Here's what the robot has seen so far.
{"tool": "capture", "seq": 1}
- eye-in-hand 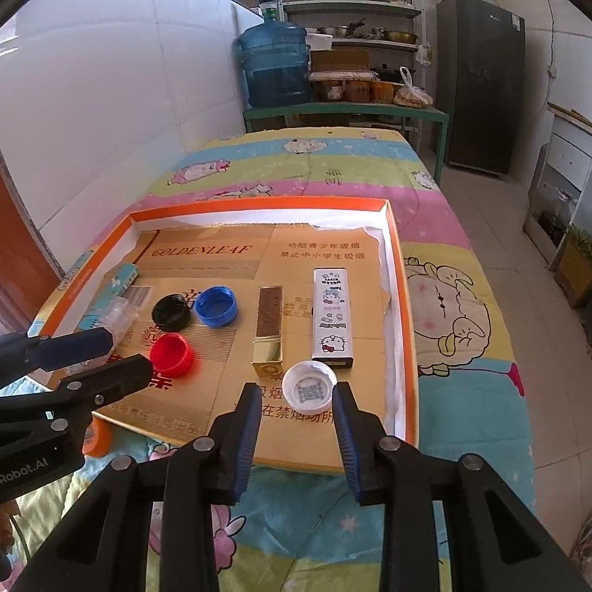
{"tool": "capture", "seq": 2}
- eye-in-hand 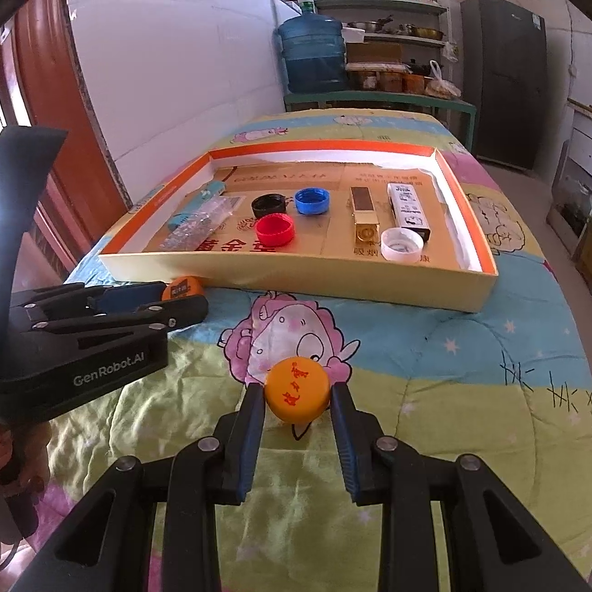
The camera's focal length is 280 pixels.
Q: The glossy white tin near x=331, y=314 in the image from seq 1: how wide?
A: 1.0 inches
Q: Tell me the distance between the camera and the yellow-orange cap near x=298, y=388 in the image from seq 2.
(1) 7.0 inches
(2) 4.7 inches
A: (2)
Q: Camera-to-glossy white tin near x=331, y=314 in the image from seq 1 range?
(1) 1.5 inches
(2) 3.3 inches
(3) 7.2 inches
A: (3)
